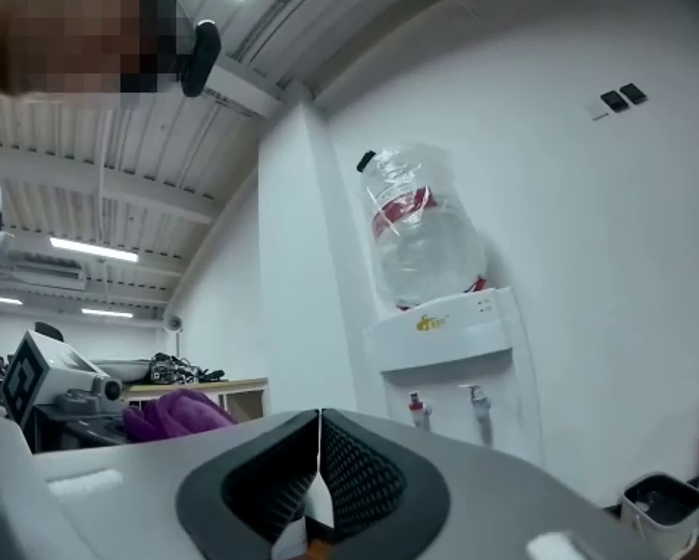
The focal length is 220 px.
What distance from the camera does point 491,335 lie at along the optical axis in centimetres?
32.1

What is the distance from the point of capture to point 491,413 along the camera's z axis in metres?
0.310

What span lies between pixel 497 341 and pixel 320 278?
0.673 m

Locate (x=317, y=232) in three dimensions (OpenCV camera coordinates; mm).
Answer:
(-134, -205, 948)

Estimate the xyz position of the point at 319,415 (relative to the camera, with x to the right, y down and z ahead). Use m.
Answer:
(-0.014, 0.066, 0.096)

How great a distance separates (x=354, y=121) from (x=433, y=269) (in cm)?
132.8

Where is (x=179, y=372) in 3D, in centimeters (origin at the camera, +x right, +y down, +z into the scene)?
(-92.0, 49.3, 93.4)

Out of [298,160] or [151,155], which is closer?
[298,160]

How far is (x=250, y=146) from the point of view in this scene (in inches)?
80.32

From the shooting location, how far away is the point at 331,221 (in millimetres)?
970

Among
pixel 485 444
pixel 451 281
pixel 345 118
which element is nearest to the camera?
pixel 485 444

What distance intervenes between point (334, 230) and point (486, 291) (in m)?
0.726

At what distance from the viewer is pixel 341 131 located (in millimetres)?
1367

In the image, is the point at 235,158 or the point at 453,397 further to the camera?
the point at 235,158

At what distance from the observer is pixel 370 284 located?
1.001 meters

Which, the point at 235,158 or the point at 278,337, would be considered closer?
the point at 278,337

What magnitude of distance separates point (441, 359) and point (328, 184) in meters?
1.002

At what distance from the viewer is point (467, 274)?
45.9cm

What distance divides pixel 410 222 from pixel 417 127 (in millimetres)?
877

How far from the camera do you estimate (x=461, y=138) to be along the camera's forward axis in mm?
868

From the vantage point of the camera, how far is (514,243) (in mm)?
682

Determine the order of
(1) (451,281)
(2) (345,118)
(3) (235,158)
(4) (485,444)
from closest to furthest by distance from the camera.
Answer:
(4) (485,444)
(1) (451,281)
(2) (345,118)
(3) (235,158)

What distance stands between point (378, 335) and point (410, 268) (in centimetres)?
16.4
